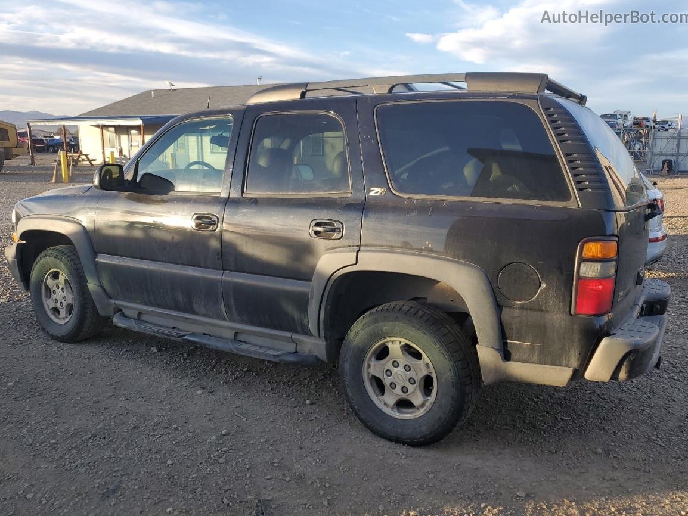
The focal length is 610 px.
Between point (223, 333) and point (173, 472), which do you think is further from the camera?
point (223, 333)

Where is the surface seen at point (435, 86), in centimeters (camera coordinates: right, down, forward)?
(53, -100, 354)

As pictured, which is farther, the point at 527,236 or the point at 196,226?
the point at 196,226

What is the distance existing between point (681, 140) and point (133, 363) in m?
32.7

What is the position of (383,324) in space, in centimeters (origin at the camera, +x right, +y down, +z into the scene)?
(21, 36, 333)

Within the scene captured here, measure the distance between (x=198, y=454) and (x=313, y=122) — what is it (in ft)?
6.63

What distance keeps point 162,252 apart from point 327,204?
1.36m

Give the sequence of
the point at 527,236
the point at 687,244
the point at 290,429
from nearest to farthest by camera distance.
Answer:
the point at 527,236, the point at 290,429, the point at 687,244

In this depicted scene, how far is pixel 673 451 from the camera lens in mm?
3313

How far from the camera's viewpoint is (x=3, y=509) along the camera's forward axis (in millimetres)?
2789

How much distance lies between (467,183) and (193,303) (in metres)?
2.01

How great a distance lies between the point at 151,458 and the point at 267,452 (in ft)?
1.98

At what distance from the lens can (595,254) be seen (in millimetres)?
2824

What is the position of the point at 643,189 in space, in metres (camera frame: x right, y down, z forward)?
(1.82, -0.42, 3.68)

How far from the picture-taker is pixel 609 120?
1396 inches

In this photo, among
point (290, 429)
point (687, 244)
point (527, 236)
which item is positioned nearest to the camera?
point (527, 236)

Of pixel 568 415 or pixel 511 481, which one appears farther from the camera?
pixel 568 415

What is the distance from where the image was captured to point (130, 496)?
2.89 metres

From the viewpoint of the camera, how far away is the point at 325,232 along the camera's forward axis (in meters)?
3.46

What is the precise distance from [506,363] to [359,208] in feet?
3.73

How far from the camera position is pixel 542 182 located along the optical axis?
9.75 ft

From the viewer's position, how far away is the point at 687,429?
3.56 metres

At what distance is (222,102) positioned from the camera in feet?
113
